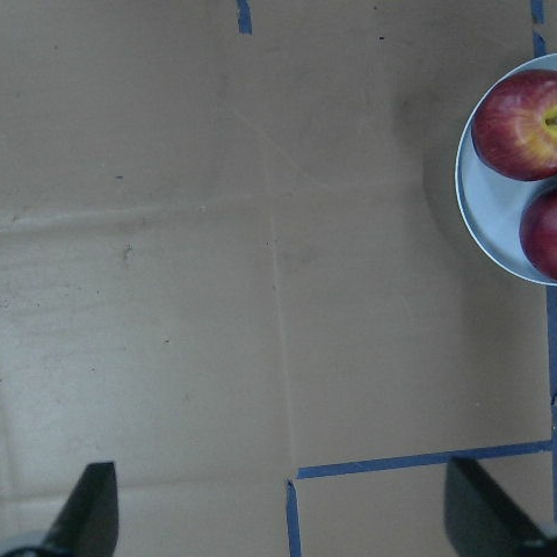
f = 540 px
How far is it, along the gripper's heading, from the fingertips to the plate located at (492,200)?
29 centimeters.
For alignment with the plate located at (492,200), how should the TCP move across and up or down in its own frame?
Right: 20 centimeters; up: 10 centimeters.
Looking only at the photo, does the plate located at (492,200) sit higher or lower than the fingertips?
Higher.
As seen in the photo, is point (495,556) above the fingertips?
No.
